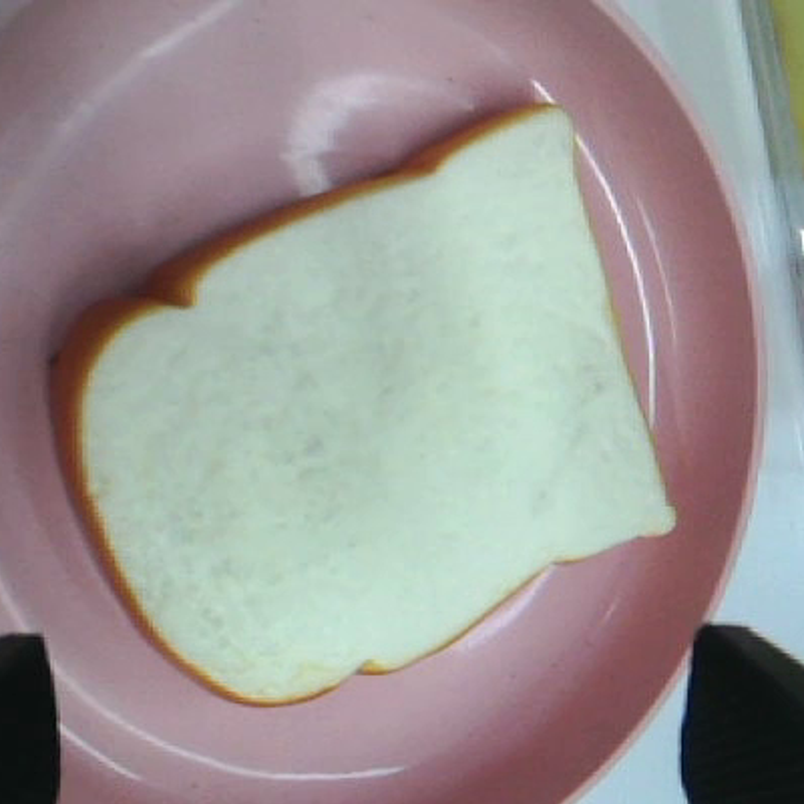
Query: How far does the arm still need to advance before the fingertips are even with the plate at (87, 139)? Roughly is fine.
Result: 4 inches
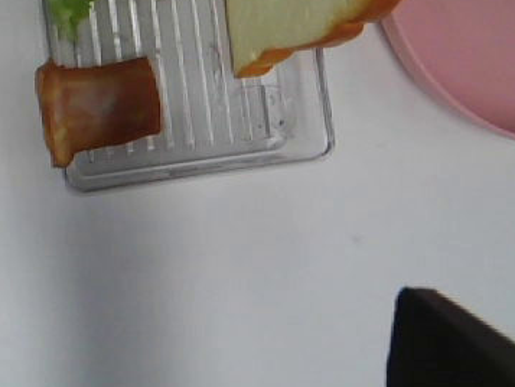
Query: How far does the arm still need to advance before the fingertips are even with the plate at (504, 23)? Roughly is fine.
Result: 12 inches
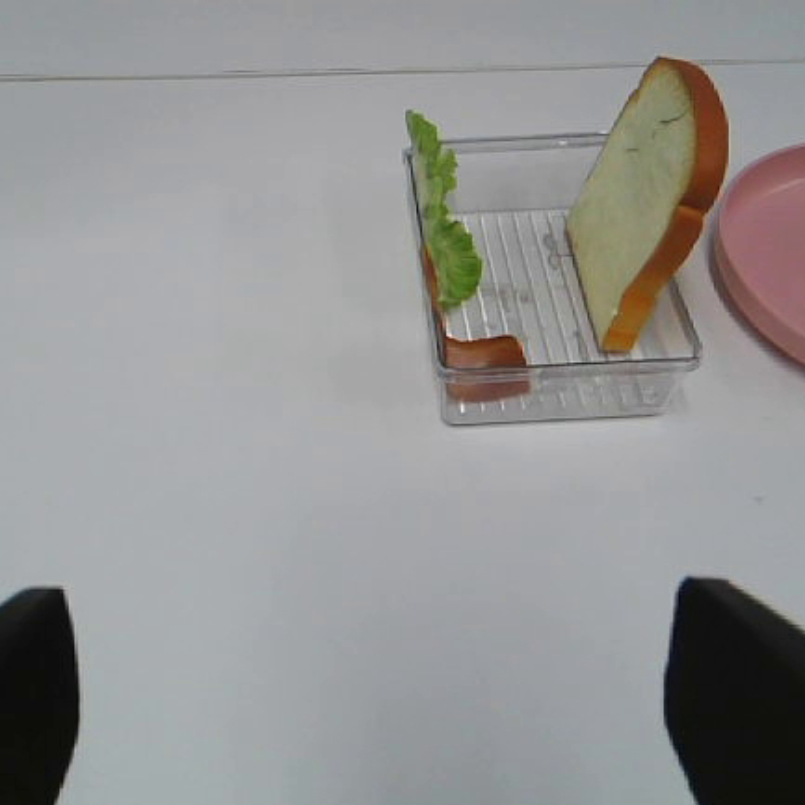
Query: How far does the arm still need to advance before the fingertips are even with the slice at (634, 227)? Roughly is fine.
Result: 15 inches
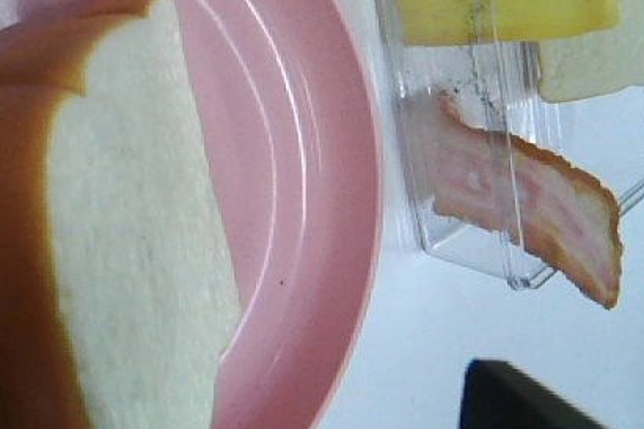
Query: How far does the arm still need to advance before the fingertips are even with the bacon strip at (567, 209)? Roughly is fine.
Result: 6 inches
